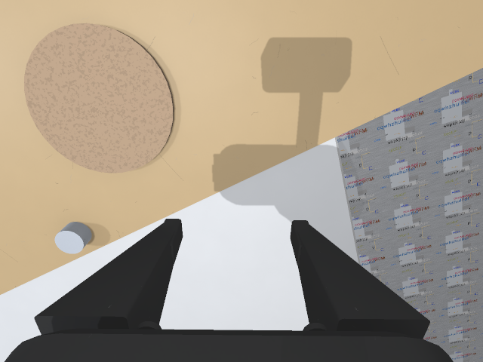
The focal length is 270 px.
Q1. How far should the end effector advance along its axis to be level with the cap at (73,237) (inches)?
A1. 3.0in

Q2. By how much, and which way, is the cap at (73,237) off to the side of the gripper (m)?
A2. left by 0.129m

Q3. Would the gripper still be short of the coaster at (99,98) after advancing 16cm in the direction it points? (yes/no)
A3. no

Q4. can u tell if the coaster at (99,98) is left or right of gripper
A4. left

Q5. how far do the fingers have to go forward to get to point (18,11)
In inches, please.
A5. 3.8in

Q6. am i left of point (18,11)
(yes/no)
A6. no

